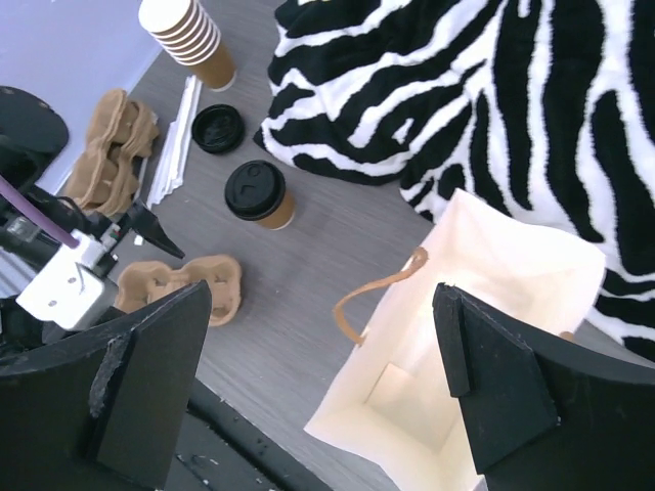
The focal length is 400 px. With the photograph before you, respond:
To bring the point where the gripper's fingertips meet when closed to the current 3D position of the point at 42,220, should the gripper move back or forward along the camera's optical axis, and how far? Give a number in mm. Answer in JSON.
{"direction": "forward", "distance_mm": 138}

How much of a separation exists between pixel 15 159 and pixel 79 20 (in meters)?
0.63

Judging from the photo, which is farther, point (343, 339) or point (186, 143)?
point (186, 143)

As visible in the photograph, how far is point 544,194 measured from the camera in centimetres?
43.0

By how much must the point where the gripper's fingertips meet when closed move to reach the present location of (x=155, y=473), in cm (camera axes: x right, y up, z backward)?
(-4.3, -4.3, 4.4)

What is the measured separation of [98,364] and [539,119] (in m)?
0.45

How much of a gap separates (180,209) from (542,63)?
567 mm

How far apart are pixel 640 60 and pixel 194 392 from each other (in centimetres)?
66.8

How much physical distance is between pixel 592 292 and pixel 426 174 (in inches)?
11.50

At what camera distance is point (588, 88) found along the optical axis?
0.38 meters

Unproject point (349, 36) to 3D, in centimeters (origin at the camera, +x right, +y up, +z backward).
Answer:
(2.5, 25.8, -49.1)

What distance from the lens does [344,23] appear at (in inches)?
19.31

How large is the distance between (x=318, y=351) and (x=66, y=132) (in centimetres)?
40.0

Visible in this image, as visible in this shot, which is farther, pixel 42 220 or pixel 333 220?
pixel 333 220

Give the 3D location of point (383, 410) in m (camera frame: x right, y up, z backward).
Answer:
(0.071, -0.216, -0.522)

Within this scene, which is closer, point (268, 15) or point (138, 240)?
point (138, 240)

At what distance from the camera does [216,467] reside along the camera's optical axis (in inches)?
21.70

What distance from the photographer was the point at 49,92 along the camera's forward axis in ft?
2.46

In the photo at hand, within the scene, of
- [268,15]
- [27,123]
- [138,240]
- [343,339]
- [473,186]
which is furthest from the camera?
[268,15]

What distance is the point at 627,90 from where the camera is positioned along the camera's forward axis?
369 millimetres

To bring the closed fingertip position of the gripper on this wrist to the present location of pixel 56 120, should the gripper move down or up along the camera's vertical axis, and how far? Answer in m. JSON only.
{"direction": "up", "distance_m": 0.111}

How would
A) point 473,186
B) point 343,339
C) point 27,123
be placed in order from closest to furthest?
point 27,123
point 473,186
point 343,339

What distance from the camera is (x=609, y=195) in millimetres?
405

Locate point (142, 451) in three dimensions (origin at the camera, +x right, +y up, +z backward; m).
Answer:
(-0.046, -0.051, -0.099)

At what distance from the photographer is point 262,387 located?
56.9cm

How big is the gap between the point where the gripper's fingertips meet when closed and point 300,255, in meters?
0.47

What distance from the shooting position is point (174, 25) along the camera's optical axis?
58.2 centimetres
